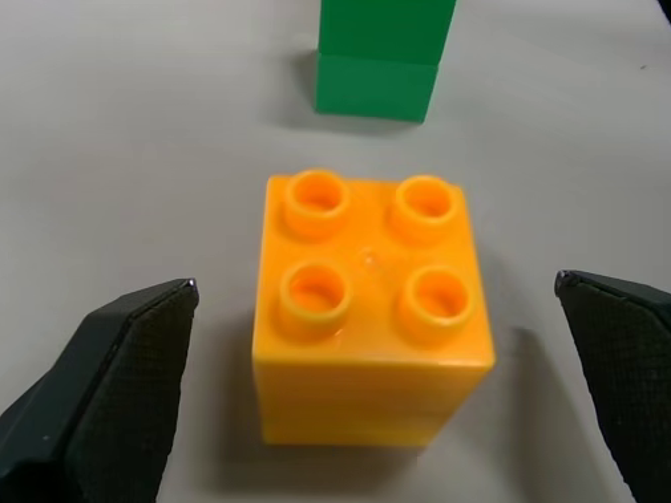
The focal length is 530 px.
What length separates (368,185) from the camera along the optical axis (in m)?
0.090

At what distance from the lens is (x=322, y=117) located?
14.9 cm

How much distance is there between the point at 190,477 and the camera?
0.090m

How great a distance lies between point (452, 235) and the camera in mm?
85

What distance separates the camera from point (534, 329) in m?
0.112

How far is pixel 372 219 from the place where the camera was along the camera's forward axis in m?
0.086

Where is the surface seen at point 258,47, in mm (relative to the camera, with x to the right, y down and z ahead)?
(-24, -64, 165)

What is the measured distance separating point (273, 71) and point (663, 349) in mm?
129

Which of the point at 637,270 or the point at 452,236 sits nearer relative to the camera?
the point at 452,236

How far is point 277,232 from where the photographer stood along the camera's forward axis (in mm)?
82

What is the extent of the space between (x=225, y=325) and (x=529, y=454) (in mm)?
64

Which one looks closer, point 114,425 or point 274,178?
point 114,425

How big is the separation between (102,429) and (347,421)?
4.0 centimetres

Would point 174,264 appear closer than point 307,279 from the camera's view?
No

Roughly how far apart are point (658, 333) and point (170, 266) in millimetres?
93

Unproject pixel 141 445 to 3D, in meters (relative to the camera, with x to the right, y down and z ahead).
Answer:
(-0.026, 0.026, 0.070)

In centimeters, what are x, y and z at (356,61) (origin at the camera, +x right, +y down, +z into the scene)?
(0.5, -4.8, 13.4)

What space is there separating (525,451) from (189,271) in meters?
0.078

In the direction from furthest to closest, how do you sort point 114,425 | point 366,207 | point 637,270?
point 637,270 > point 366,207 > point 114,425

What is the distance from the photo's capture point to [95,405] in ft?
0.195

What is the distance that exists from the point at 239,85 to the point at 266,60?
14mm

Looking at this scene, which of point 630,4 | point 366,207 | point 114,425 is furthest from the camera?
point 630,4

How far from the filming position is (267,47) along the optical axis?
0.165 metres
